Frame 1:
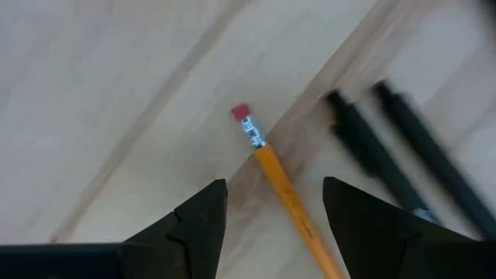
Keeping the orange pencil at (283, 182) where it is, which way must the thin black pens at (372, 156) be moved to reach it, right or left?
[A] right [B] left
B
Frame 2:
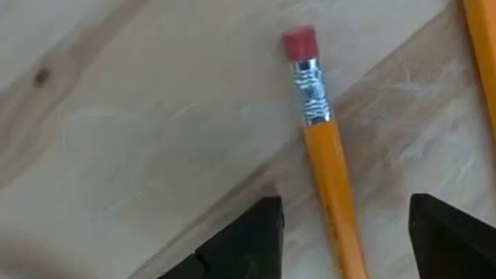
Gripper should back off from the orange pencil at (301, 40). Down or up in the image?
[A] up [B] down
B
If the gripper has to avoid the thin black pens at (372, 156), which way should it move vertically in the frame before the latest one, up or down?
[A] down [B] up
A
